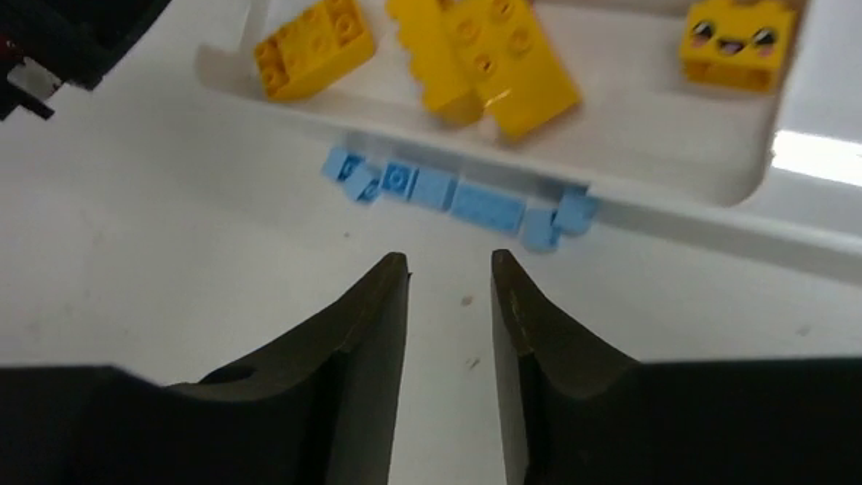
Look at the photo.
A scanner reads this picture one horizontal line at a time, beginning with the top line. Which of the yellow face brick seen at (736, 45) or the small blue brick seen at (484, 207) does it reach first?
the yellow face brick
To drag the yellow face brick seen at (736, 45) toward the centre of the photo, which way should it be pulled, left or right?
left
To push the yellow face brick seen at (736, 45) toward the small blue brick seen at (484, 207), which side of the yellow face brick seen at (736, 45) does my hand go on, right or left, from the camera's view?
right
